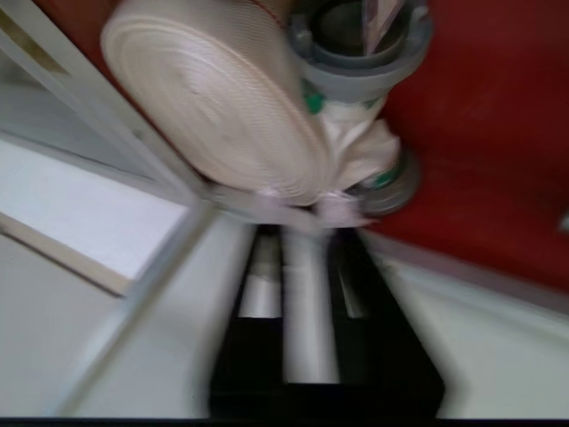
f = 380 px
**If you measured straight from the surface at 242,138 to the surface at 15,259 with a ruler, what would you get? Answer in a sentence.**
The estimated distance from the surface at 15,259 to the surface at 242,138 is 65.4 centimetres.

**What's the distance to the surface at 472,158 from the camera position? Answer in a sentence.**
From the lens, the surface at 472,158 is about 44.1 centimetres away.

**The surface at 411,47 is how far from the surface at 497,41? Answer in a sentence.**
Measured in 3D, the distance from the surface at 497,41 to the surface at 411,47 is 7.5 centimetres.

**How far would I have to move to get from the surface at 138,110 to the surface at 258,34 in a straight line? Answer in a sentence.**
The Euclidean distance from the surface at 138,110 to the surface at 258,34 measures 16.5 centimetres.

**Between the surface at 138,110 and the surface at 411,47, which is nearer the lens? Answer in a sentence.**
Comparing how far the surface at 411,47 and the surface at 138,110 are from the camera, the nearer is the surface at 411,47.

